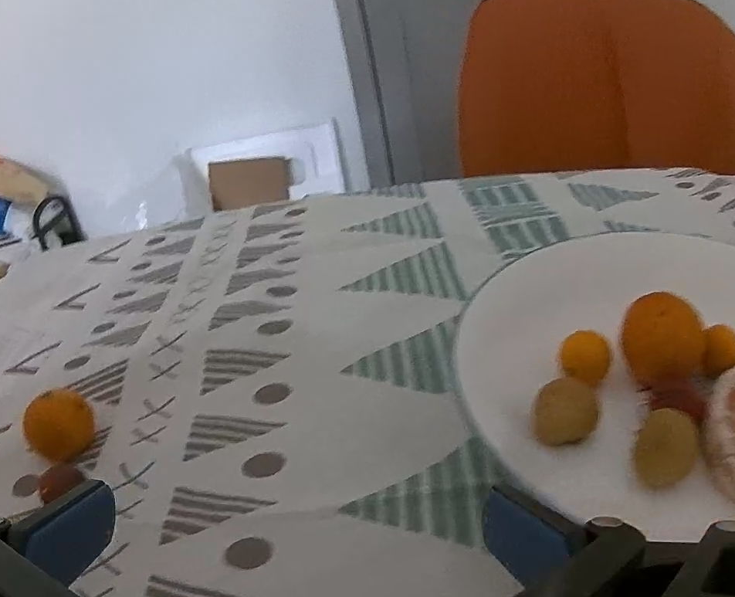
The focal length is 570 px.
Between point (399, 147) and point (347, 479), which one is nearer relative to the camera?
point (347, 479)

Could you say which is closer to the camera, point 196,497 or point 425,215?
point 196,497

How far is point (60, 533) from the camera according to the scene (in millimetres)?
93

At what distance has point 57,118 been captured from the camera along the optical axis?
162.2 centimetres

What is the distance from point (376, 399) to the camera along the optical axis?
26.2 cm

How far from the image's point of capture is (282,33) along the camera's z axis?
4.967ft

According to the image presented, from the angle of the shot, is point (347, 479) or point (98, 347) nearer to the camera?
point (347, 479)

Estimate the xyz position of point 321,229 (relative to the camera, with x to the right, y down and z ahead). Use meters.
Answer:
(-0.034, -0.053, 0.439)

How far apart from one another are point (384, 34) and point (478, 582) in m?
1.57

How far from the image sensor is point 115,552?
0.663 feet

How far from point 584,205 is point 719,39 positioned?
47.8cm

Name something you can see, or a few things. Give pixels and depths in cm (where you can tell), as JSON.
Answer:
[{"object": "white plate", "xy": [533, 300], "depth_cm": 26.6}, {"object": "red fruit", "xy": [61, 480]}]

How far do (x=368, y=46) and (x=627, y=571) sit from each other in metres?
1.63

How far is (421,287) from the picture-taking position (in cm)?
33.9

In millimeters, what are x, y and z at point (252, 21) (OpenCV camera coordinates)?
(-303, -798, 1492)

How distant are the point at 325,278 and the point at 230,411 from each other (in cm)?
12.5

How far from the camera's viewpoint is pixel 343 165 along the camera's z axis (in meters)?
1.70

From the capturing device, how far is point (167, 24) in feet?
4.88
